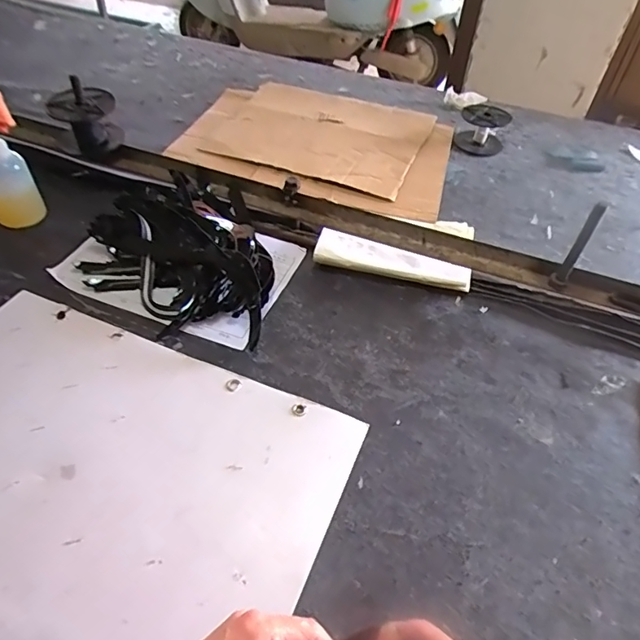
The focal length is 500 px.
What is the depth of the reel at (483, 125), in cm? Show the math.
Edges: (490, 104), (473, 155)
Real size ≈ 10.2 cm
Size in the image = √((490 − 473)² + (155 − 104)²) = 54 px
Distance = focal length × real size / size in the image = 500 × 10.2 / 54 = 94.4 cm
